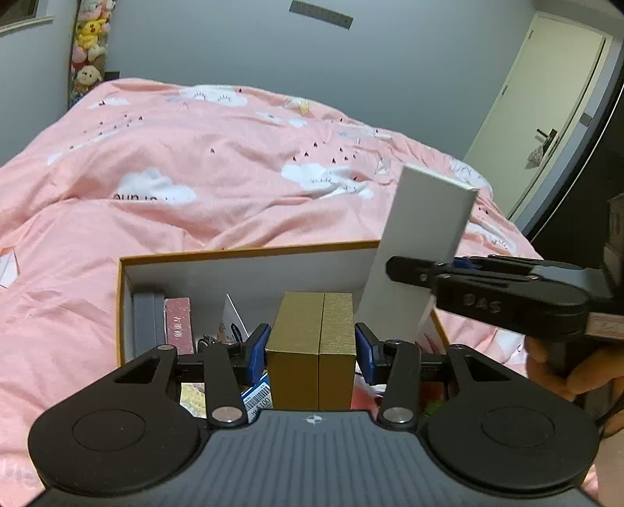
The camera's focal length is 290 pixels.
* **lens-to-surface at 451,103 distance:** 2017 mm.
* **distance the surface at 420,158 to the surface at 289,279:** 963 mm.
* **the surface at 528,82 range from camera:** 1597 mm.
